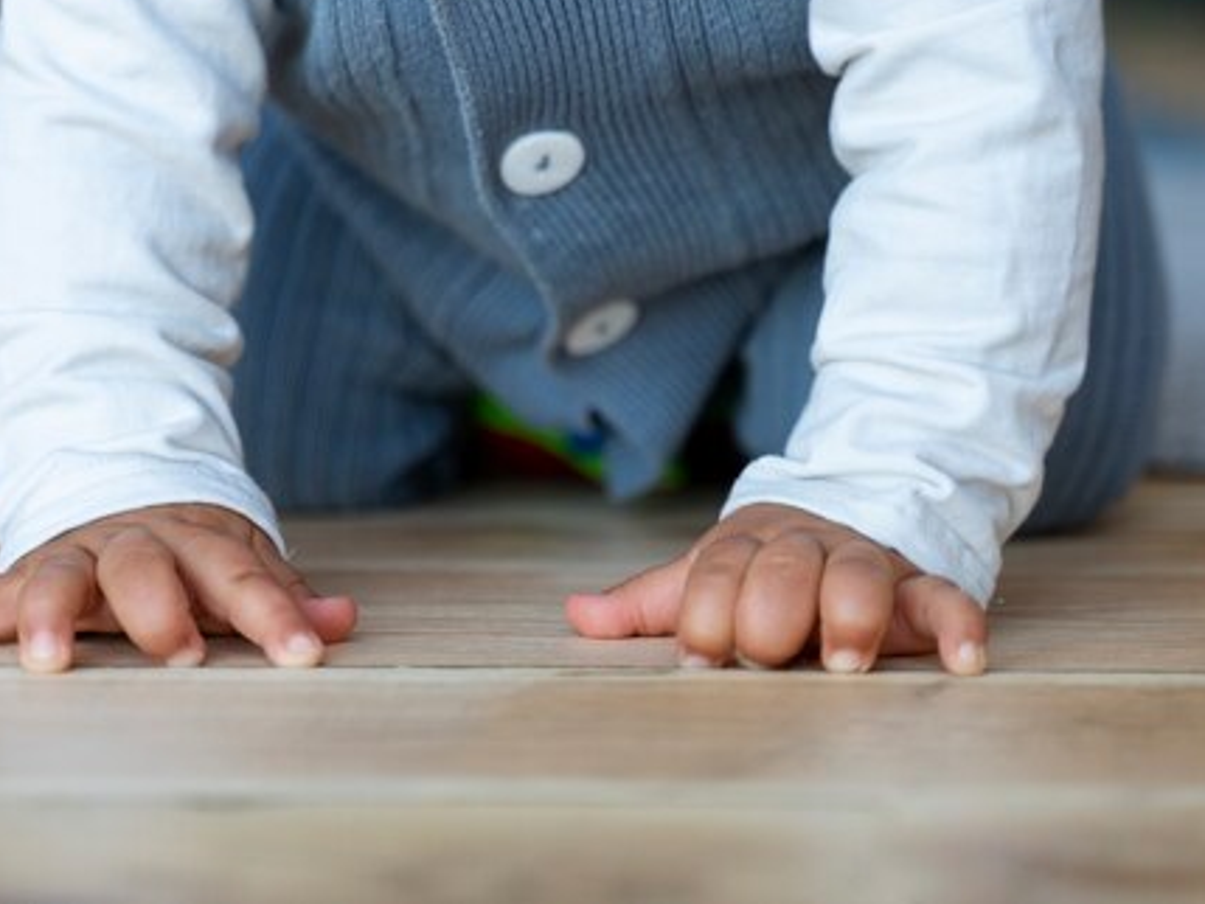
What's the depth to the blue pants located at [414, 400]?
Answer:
103.6cm
